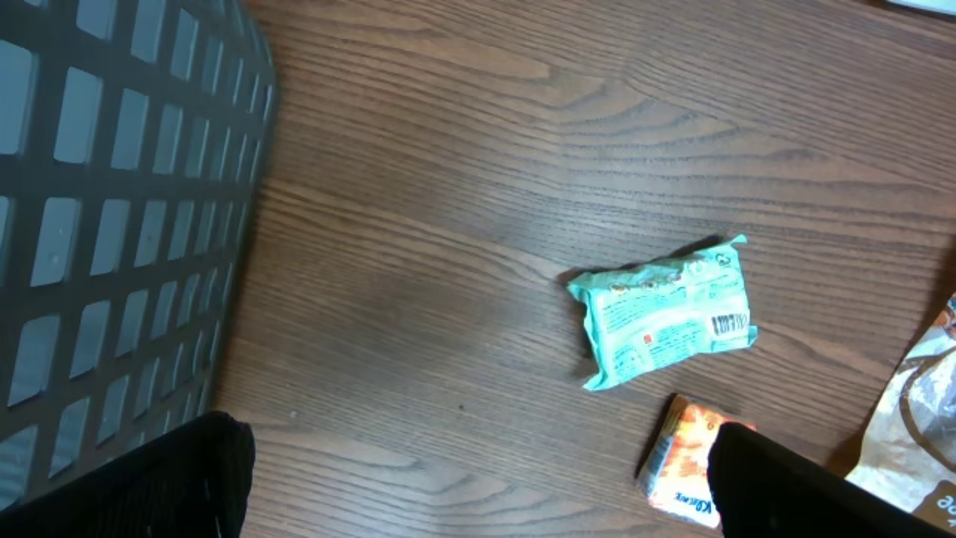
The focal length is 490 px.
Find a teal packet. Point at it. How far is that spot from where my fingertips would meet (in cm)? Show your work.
Where the fingertips would meet: at (475, 442), depth: about 9.5 cm
Teal packet: at (668, 307), depth: about 31.0 cm
Ahead = object depth - fingertip depth = 31.0 - 9.5 = 21.5 cm
Right of the fingertips: about 12.2 cm
Down from the fingertips: about -1.0 cm
Total distance = sqrt(ahead^2 + right^2 + down^2) = sqrt(21.5^2 + 12.2^2 + (-1.0)^2) = 24.7 cm
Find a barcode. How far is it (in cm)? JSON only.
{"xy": [728, 323], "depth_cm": 31.7}
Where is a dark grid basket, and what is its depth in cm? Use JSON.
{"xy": [141, 97], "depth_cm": 16.0}
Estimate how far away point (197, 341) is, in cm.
26.2
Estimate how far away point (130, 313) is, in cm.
18.5
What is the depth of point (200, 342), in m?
0.268
